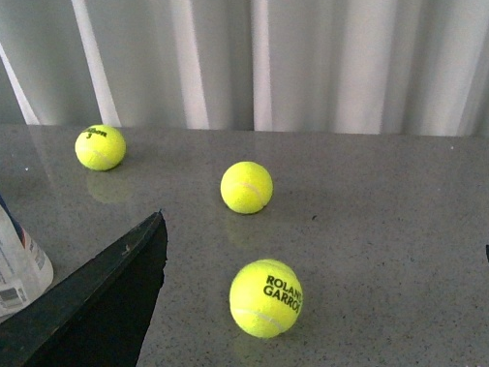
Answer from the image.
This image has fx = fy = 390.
Looking at the picture, what's the actual width of the ball near (266,290) (centimetres)?
6.5

What's the camera depth reading for the ball near (266,290) (centimetres)?
33.3

